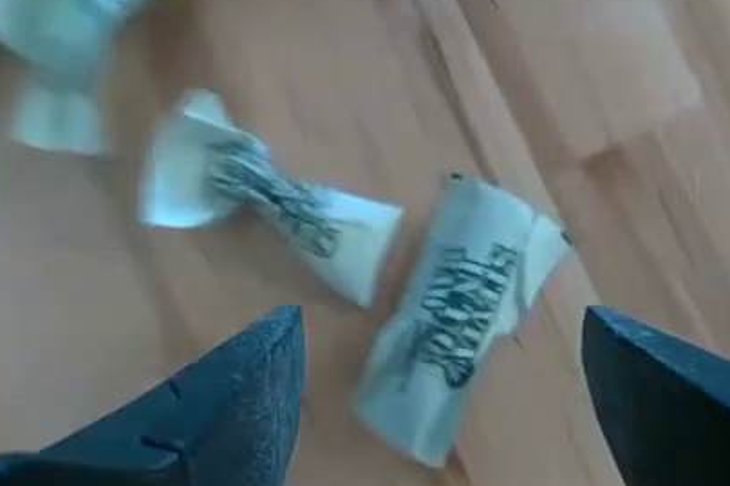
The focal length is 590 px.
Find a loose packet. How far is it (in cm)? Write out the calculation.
Pixel: (463, 335)
Edge pixels: (380, 435), (517, 197)
Span in the image = √((517 - 380)² + (435 - 197)²) = 275 px
Real span ≈ 6.0 cm
Distance from the camera = focal length × real span / span in the image = 590 × 6.0 / 275 = 12.9 cm
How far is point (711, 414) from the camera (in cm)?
6.9
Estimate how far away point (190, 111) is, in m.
0.12
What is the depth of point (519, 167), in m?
0.14
